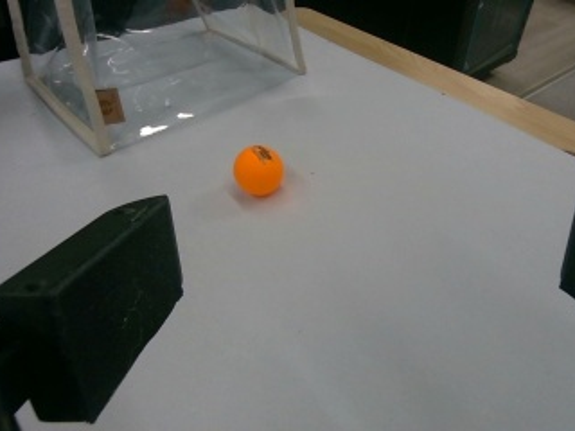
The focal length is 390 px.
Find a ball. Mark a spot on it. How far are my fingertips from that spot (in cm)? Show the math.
Where the fingertips would meet: at (373, 238), depth ≈ 11.2 cm
Ball: at (259, 169), depth ≈ 29.9 cm
Forward = object depth − fingertip depth = 29.9 − 11.2 = 18.7 cm
Right of the fingertips ≈ -7.2 cm
Down from the fingertips ≈ -4.1 cm
Total distance = √(forward² + right² + down²) = √(18.7² + (-7.2)² + (-4.1)²) = 20.5 cm
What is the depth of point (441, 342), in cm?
23.5
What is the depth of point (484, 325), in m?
0.24
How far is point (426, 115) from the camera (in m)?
0.41
